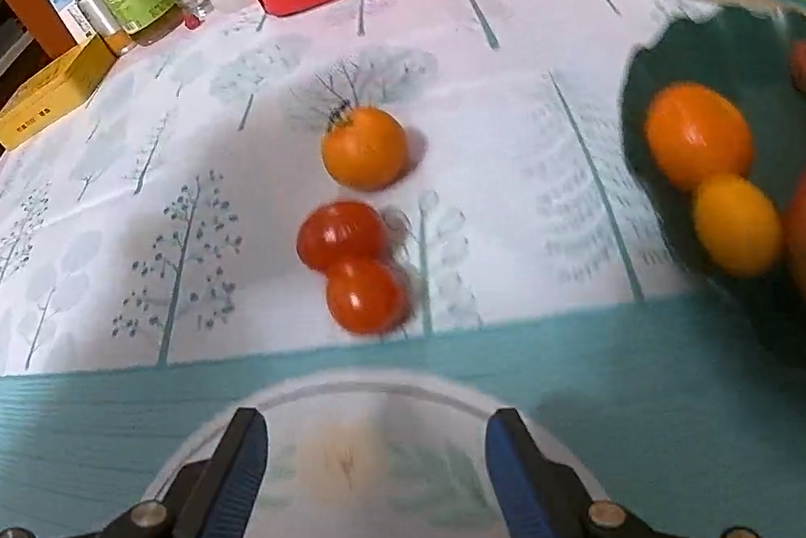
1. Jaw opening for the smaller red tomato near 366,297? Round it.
About 3 cm
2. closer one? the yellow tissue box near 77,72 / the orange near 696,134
The orange
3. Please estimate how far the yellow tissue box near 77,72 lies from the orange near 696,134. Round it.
About 59 cm
